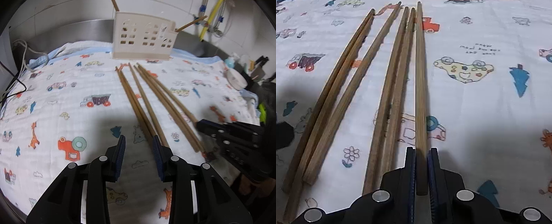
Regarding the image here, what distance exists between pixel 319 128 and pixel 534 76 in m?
0.180

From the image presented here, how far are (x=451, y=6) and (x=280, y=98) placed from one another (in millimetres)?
225

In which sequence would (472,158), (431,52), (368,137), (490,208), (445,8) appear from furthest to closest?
1. (445,8)
2. (431,52)
3. (368,137)
4. (472,158)
5. (490,208)

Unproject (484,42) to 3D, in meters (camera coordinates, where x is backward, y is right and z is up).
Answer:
(-0.195, 0.068, 0.067)

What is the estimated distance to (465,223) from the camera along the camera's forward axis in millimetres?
70

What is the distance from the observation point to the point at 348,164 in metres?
0.141

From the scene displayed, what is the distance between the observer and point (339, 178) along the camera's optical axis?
0.446ft

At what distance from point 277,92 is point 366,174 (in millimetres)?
145

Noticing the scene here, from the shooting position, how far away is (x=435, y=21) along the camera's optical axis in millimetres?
229

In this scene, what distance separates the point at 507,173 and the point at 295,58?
24.9 cm

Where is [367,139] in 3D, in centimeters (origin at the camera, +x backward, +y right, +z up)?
(-15.2, -3.3, -1.9)

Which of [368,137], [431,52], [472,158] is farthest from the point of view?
[431,52]

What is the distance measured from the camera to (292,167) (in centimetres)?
14.3

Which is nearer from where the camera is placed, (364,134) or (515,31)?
(364,134)

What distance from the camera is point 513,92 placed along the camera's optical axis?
0.156 m

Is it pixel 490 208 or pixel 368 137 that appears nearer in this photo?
pixel 490 208

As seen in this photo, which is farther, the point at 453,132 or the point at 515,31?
the point at 515,31

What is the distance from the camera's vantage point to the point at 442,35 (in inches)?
8.31

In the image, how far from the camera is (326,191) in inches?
5.15

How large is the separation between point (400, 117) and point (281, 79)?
0.154 metres

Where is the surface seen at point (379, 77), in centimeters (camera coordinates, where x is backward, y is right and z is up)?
(-18.7, -3.0, 3.0)

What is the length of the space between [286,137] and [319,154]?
0.089 feet

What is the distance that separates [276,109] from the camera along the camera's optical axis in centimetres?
18.4
